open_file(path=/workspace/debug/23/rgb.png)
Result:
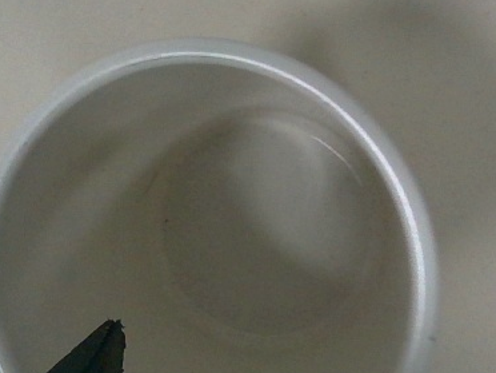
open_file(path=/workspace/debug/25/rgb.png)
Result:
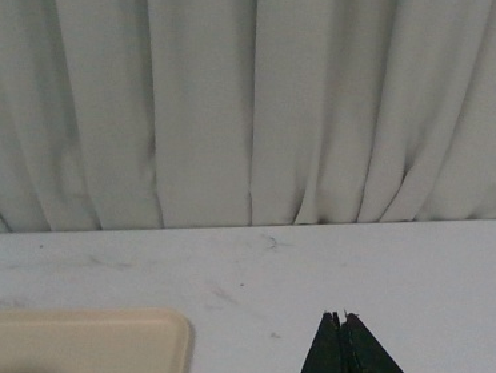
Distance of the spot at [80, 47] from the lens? roughly 47.3 cm
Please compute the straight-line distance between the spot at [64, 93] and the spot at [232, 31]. roughly 17.2 cm
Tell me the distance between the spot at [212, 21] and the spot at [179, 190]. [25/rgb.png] roughly 18.6 cm
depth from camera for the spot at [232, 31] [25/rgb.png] roughly 47.5 cm
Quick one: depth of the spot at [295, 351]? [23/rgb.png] roughly 17.6 cm
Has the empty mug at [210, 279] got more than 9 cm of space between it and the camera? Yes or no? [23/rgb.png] yes
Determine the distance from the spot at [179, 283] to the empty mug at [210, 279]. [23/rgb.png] roughly 1.2 cm
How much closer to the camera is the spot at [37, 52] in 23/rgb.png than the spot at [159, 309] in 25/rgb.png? 27.7 cm
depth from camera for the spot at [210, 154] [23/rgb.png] roughly 18.8 cm
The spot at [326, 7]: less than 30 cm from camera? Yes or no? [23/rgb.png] yes
